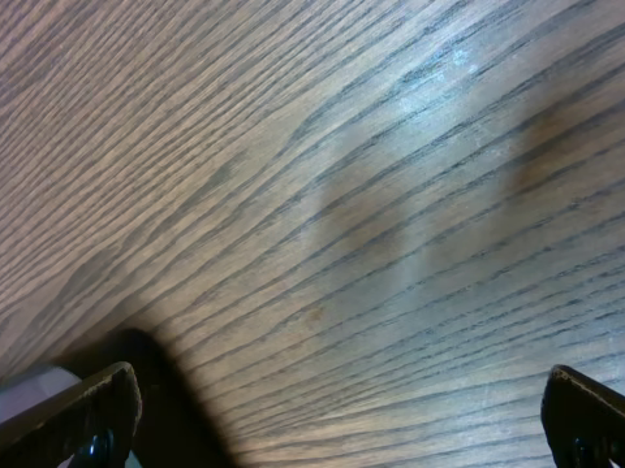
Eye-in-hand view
**Question:** Find which of the spot at (29, 22) and the spot at (356, 96) lies farther from the camera.
**Answer:** the spot at (29, 22)

**Question:** Check if the spot at (248, 129) is closer to camera than the spot at (151, 271).
**Answer:** yes

**Question:** Please report the distance between the lens and the spot at (472, 342). Report lengths in millimeters.
**Answer:** 157 millimeters

**Question:** Identify whichever of the spot at (302, 291) and the spot at (386, 94) lies farther from the camera.
**Answer:** the spot at (302, 291)

